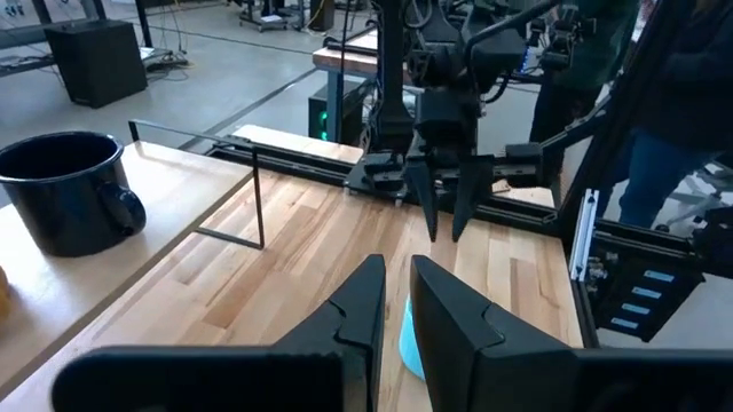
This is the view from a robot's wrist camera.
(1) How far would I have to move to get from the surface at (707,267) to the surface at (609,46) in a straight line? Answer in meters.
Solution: 1.220 m
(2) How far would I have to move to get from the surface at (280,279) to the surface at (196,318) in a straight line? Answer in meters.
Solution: 0.124 m
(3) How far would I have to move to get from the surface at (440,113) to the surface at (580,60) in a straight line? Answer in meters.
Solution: 1.539 m
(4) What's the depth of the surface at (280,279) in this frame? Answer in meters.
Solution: 0.557 m
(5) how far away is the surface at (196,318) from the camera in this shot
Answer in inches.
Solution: 19.2 in
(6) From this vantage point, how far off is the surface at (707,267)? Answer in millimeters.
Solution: 657 mm
